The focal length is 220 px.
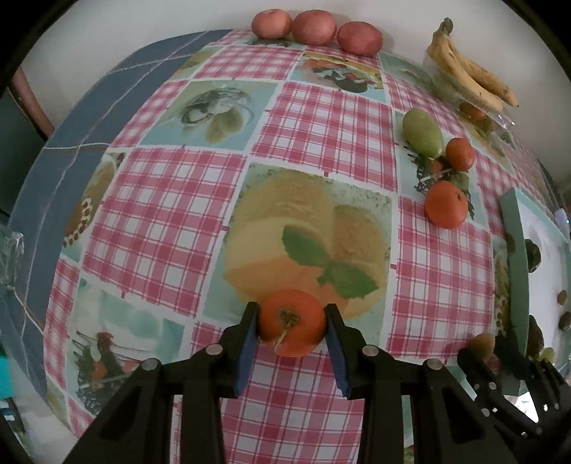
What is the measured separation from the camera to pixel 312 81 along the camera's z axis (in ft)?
0.647

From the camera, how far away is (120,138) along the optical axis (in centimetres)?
16.5

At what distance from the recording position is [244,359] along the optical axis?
0.075 m

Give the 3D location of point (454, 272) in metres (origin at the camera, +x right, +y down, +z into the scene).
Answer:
(0.137, 0.018, 0.144)

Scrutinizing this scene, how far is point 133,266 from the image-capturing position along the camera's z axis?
0.130 m

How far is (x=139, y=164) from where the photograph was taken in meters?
0.155

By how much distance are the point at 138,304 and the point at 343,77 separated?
0.318 meters

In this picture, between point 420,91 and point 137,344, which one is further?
point 420,91

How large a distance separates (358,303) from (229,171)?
0.132 meters

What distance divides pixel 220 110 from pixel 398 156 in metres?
0.177

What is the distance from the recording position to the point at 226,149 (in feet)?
0.529

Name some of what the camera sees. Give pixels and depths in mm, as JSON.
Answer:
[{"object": "small orange", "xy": [292, 322], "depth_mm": 94}, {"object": "checked tabletop", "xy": [314, 121], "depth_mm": 177}]

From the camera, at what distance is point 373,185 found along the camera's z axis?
161 mm

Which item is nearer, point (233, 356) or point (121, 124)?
point (233, 356)

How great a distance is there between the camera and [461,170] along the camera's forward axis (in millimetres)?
169

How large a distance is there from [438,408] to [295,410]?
3.77 inches

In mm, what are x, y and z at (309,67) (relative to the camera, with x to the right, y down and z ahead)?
(26, -236, 209)
